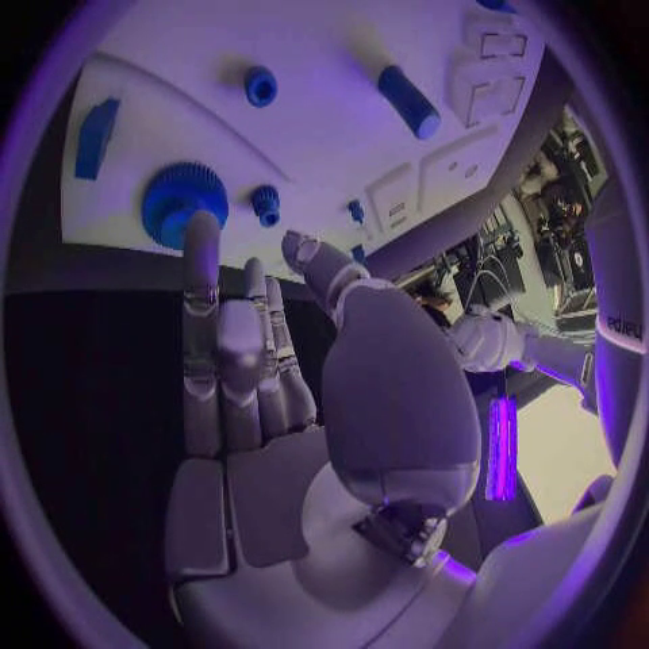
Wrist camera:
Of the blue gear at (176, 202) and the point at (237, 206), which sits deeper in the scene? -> The point at (237, 206).
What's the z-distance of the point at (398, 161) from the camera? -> 5.6 inches.
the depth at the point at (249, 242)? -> 6.9 inches.
